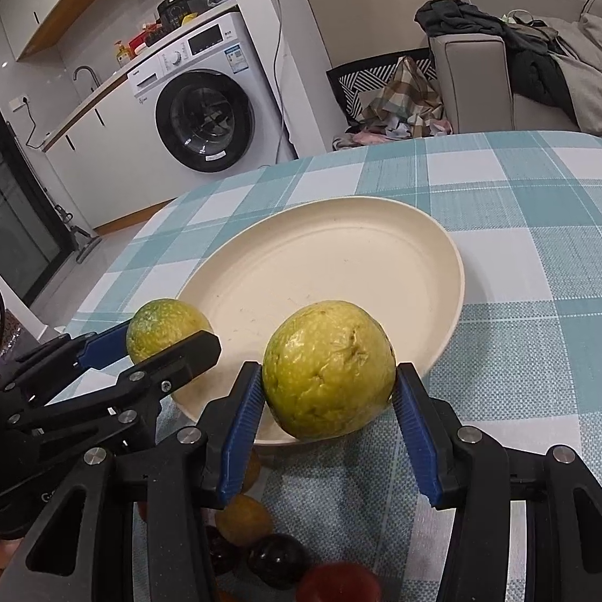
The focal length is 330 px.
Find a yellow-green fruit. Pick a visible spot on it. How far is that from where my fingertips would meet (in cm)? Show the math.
Where the fingertips would meet: at (330, 381), depth: about 12.9 cm
Yellow-green fruit: at (328, 369), depth: about 10.1 cm
Ahead = object depth - fingertip depth = 10.1 - 12.9 = -2.8 cm
Right of the fingertips: about -0.1 cm
Down from the fingertips: about -1.2 cm
Straight-line distance = sqrt(ahead^2 + right^2 + down^2) = sqrt((-2.8)^2 + (-0.1)^2 + (-1.2)^2) = 3.0 cm
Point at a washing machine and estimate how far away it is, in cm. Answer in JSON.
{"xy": [203, 90], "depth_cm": 120.3}
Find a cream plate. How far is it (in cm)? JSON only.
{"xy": [380, 255], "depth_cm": 23.8}
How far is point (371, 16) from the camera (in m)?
1.26
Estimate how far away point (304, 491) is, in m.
0.14
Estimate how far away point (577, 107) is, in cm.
66.2
